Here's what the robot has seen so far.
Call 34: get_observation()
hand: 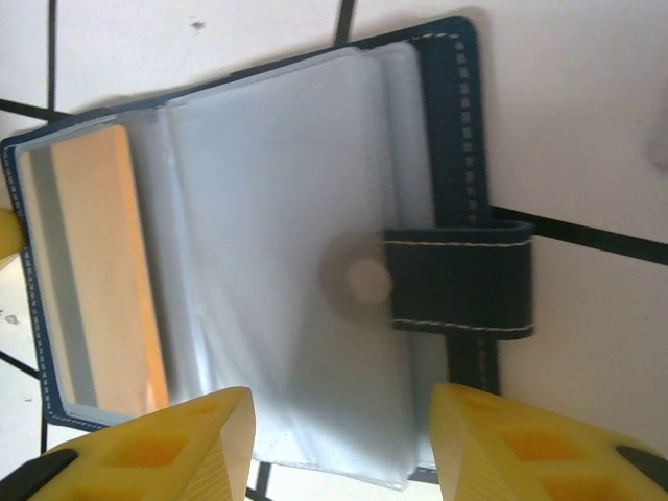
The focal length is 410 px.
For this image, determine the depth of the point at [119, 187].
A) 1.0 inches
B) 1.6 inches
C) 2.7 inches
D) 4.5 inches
D) 4.5 inches
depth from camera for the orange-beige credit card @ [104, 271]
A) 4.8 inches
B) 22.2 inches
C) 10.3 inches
A) 4.8 inches
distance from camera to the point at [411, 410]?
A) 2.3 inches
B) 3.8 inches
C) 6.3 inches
B) 3.8 inches
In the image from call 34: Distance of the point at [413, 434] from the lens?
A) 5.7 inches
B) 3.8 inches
B) 3.8 inches
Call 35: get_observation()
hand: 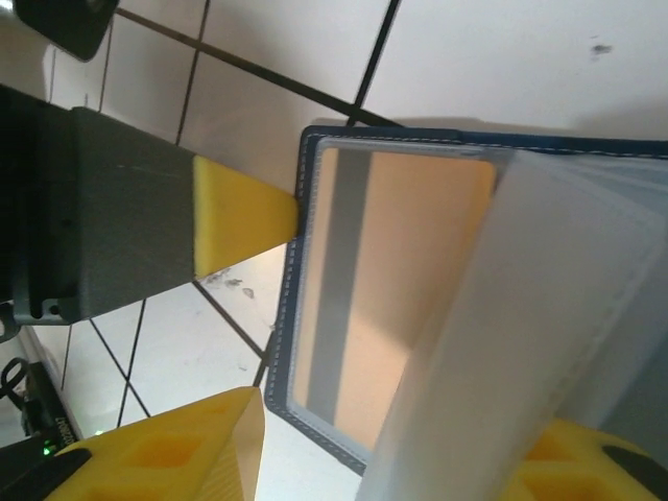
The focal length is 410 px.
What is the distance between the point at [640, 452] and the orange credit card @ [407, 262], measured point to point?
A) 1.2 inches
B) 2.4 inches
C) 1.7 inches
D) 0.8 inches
B) 2.4 inches
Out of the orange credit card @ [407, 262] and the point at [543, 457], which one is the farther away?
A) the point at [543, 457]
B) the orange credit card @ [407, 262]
B) the orange credit card @ [407, 262]
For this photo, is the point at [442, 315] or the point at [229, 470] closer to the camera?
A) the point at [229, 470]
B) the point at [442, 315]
A) the point at [229, 470]
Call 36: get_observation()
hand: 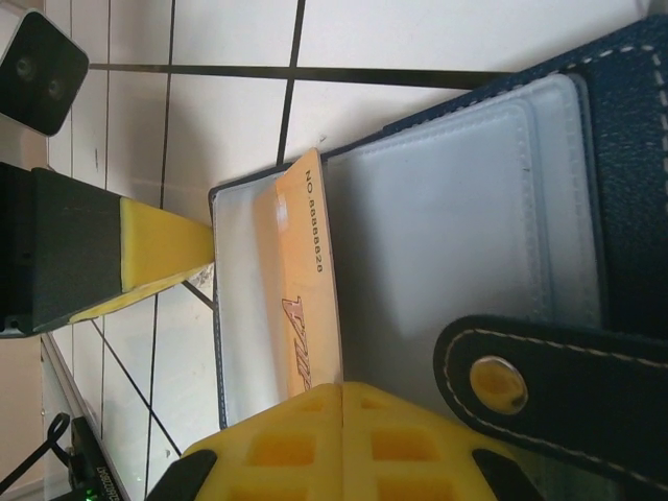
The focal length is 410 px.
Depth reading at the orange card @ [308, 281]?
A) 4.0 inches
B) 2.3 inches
A) 4.0 inches
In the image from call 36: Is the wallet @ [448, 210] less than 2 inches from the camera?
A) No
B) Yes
A) No
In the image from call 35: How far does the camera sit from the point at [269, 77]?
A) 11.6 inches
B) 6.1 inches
B) 6.1 inches
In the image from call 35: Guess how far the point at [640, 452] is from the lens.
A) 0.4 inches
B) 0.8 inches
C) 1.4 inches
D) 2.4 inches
D) 2.4 inches
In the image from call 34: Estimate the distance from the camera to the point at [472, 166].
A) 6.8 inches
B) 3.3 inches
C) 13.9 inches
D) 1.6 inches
B) 3.3 inches
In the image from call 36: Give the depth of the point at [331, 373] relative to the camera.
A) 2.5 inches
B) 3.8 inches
B) 3.8 inches
